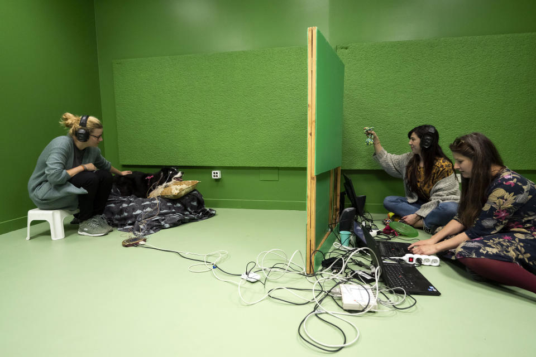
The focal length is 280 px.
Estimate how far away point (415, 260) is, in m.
1.678
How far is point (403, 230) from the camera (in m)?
2.242
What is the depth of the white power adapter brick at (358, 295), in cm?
125.8
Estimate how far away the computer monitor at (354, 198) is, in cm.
236.5
